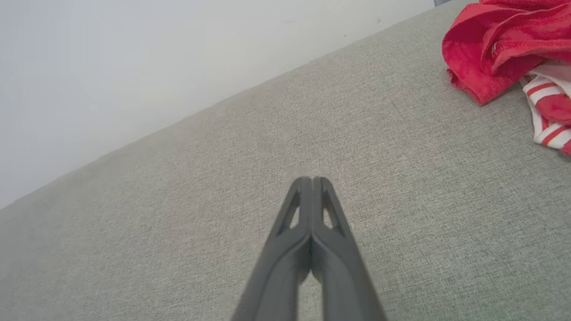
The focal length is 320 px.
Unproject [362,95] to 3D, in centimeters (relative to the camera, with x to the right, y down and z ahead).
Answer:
(6.9, -5.8, 28.3)

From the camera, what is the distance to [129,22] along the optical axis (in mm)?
541

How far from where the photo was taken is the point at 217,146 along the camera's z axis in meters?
0.34

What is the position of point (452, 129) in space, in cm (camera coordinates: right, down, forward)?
(11.3, -2.0, 21.0)

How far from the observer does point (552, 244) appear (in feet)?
0.47

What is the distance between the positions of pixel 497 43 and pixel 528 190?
10.3cm

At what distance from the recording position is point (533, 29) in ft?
0.58

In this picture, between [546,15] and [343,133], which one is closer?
[546,15]

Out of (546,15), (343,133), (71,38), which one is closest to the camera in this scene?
(546,15)

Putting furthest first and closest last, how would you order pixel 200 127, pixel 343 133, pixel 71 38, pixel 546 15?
1. pixel 71 38
2. pixel 200 127
3. pixel 343 133
4. pixel 546 15

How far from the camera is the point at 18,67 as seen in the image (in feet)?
1.87

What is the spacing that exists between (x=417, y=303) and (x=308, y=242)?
0.11m

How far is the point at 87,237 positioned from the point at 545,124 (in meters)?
0.39

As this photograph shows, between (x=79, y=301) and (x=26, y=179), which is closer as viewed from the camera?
(x=79, y=301)

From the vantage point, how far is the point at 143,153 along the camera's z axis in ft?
1.40

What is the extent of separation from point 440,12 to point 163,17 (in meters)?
0.44

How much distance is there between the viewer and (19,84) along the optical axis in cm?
59.1

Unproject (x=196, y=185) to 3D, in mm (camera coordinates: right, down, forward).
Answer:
(-80, 22, 302)

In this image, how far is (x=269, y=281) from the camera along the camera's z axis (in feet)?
0.23

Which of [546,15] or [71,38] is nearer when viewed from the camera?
[546,15]

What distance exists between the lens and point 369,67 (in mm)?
316

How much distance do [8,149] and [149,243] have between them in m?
0.60

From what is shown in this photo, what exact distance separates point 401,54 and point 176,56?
1.378 feet
